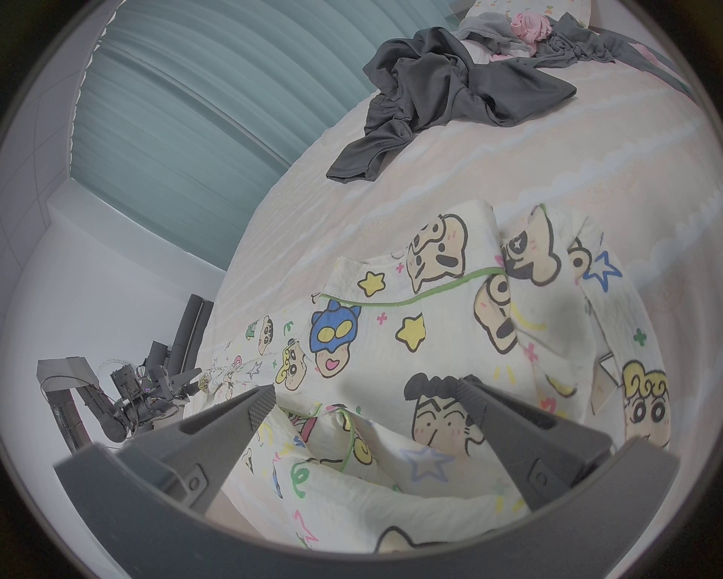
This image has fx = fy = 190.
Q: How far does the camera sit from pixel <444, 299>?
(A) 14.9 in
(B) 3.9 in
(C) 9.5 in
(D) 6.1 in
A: (B) 3.9 in
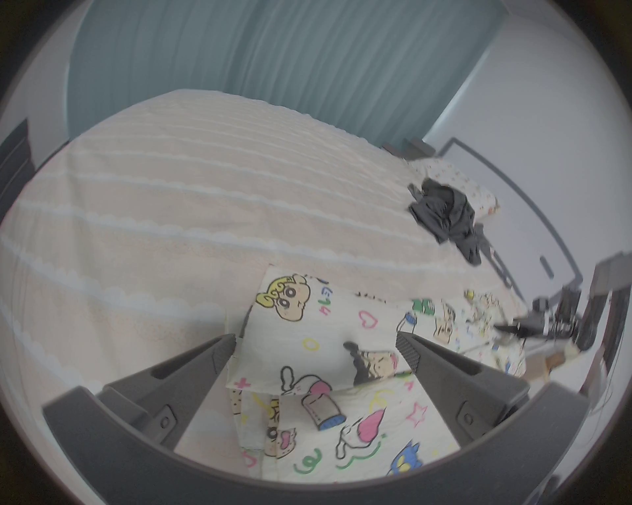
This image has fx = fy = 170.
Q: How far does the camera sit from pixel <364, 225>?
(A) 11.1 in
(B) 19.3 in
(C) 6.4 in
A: (A) 11.1 in
